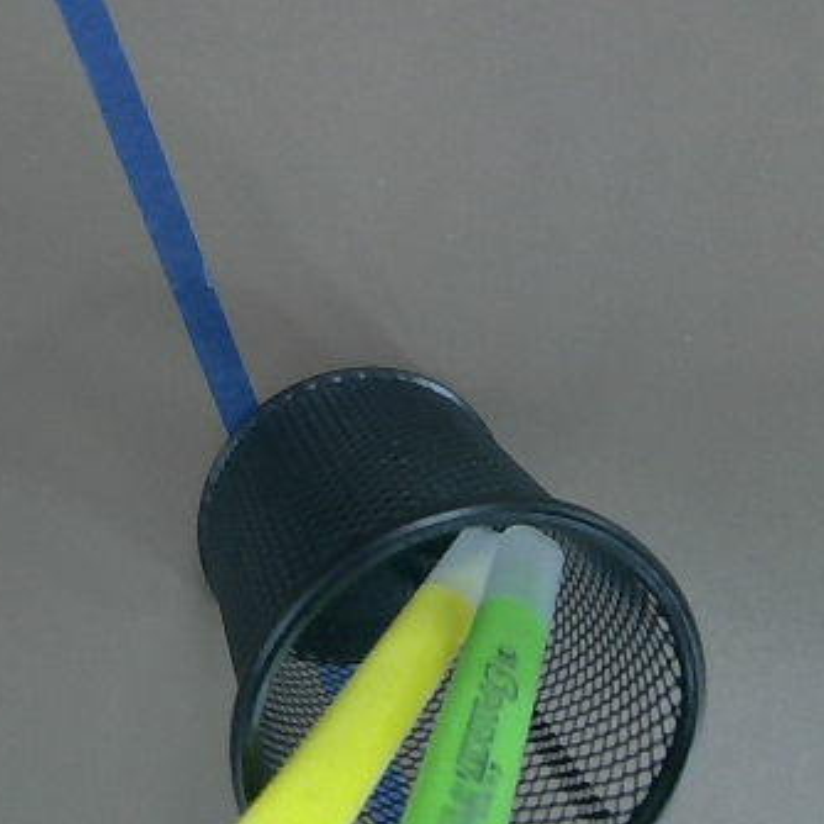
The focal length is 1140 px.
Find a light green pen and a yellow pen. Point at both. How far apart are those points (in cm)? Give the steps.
Light green pen: pixel (462, 795), depth ≈ 16.3 cm
Yellow pen: pixel (309, 805), depth ≈ 16.0 cm
Gap across the image ≈ 2.2 cm
Depth gap = 16.3 − 16.0 = 0.3 cm
Distance = √(gap across the image² + depth gap²) = √(2.2² + 0.3²) = 2.2 cm
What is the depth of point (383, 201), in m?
0.279
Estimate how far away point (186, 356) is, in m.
0.279
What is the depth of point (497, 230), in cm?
28.7
